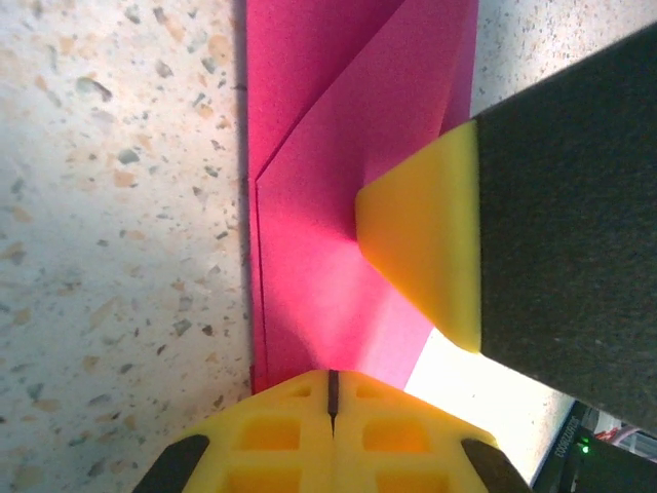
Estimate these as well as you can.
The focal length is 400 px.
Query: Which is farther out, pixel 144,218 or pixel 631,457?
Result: pixel 631,457
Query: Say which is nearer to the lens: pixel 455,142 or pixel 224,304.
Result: pixel 455,142
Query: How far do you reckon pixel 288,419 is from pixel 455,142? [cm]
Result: 5.4
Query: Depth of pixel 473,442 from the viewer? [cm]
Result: 6.2
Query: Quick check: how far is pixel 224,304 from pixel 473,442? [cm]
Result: 5.1
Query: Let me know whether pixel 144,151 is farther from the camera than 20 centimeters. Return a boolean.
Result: False
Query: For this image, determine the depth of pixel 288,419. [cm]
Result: 7.0
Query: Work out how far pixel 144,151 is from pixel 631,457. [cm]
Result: 40.4
